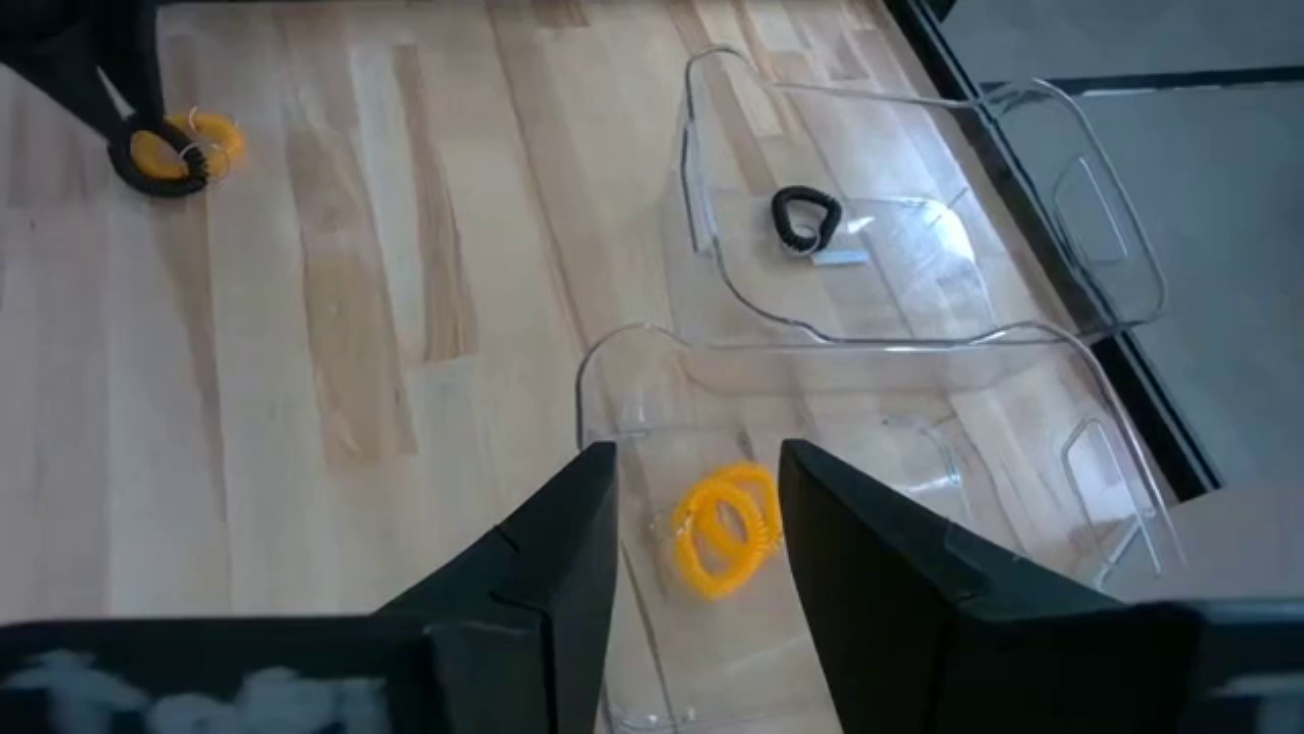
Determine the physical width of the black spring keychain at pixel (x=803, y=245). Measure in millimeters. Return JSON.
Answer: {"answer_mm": 46}
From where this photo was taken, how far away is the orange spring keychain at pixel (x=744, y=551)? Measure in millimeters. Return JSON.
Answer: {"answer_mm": 334}
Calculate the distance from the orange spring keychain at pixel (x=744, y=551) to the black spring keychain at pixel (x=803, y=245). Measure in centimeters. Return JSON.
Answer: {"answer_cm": 20.6}
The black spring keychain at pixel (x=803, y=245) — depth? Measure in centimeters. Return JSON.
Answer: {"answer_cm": 43.4}
